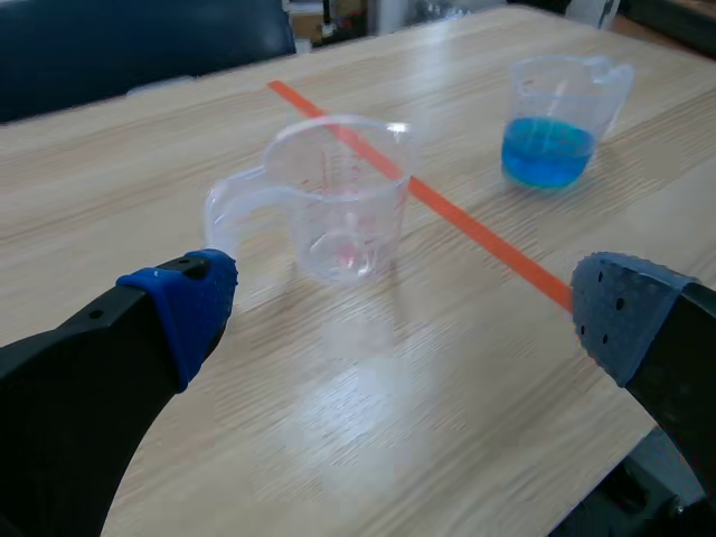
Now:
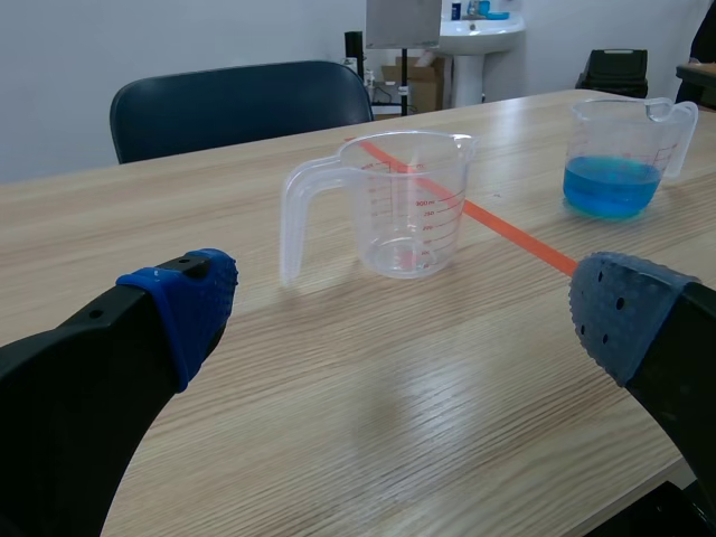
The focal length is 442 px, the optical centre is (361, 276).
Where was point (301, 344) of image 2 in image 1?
[247, 379]
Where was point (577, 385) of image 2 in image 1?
[521, 401]
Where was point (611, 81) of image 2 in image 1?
out of view
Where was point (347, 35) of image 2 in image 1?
out of view
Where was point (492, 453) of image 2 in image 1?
[447, 490]
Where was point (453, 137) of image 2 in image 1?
[391, 128]
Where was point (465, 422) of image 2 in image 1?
[420, 457]
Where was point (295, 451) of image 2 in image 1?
[258, 514]
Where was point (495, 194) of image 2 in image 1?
[432, 160]
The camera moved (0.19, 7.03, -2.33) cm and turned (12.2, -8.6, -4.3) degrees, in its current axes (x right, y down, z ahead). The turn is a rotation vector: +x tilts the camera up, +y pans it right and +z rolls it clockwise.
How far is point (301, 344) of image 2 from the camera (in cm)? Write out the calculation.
Same point in image 1: (247, 379)
Lens distortion: small
Corrected for the turn = (247, 379) rotated by (-12.2, 8.6, 4.3) degrees = (299, 473)
Shift in y = 473 - 344 = 129 px
Pixels from centre = 473 - 276 = 197 px
Depth = (focal length * move down - pixels from centre * move ahead) / shift = (442 * 7.03 - 197 * (-2.33)) / 129 = (3107.26 - (-459.01)) / 129 = 3566.27 / 129 = 27.6 cm
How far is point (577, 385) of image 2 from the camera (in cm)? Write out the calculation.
Same point in image 1: (521, 401)
Lens distortion: small
Corrected for the turn = (521, 401) rotated by (-12.2, 8.6, 4.3) degrees = (606, 542)
Shift in y = 542 - 385 = 157 px
Pixels from centre = 542 - 276 = 266 px
Depth = (focal length * move down - pixels from centre * move ahead) / shift = (442 * 7.03 - 266 * (-2.33)) / 157 = (3107.26 - (-619.78)) / 157 = 3727.04 / 157 = 23.7 cm
